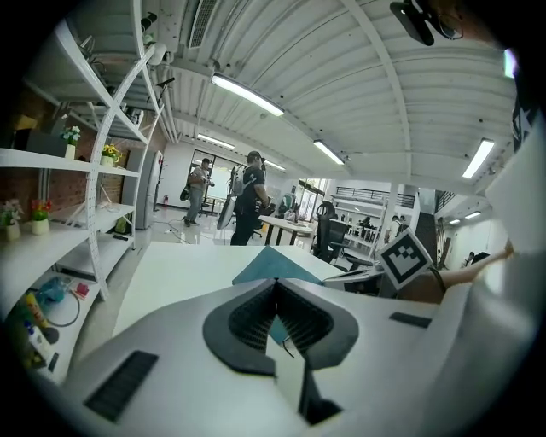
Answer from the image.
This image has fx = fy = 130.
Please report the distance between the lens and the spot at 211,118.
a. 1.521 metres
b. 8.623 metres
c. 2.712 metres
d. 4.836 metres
c
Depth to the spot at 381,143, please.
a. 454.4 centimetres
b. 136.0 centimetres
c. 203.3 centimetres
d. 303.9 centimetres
c
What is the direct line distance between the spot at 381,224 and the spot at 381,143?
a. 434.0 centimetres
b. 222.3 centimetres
b
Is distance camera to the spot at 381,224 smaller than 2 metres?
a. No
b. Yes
a
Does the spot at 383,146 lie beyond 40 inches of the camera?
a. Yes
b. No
a
